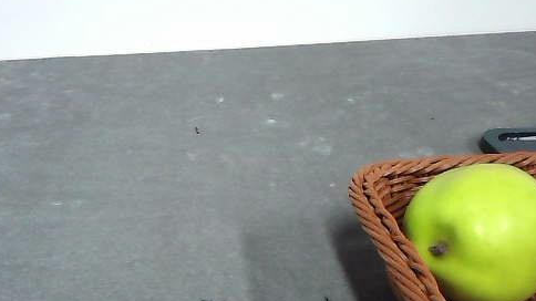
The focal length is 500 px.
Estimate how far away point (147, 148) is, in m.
0.47
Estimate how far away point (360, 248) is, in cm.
33.5
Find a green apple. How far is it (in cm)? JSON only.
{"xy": [483, 222], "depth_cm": 22.9}
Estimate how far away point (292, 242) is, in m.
0.34
